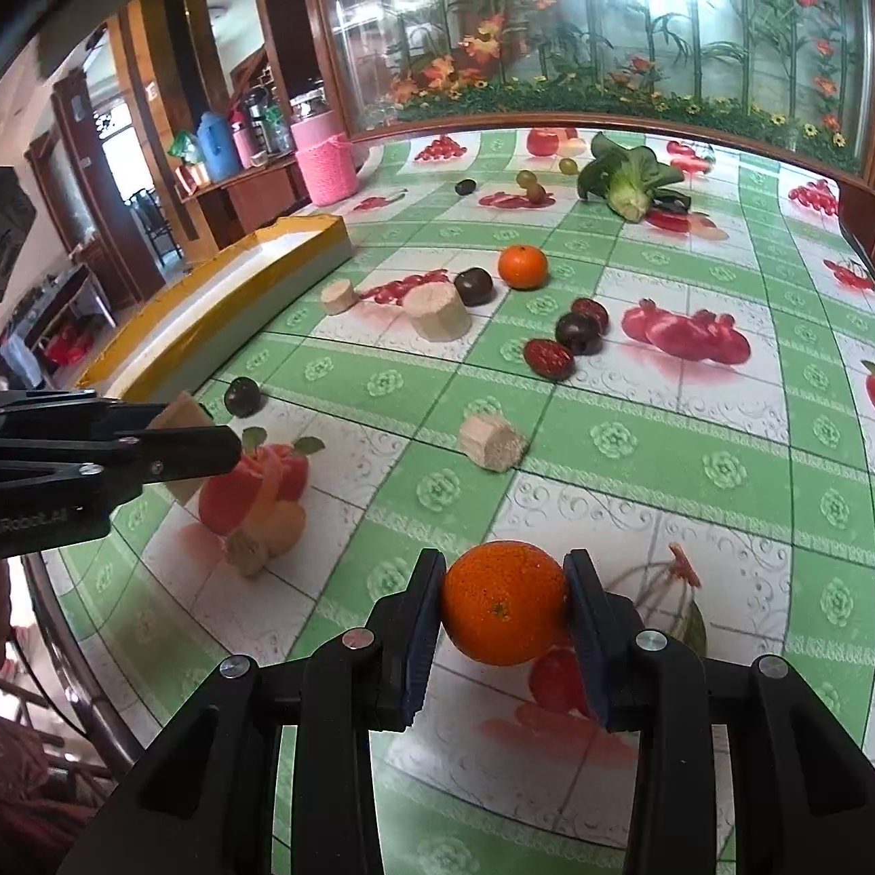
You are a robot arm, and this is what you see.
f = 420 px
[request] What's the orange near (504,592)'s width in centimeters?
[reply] 3.1 cm.
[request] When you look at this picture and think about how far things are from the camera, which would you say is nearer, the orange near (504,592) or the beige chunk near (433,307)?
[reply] The orange.
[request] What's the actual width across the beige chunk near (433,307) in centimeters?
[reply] 3.4 cm.
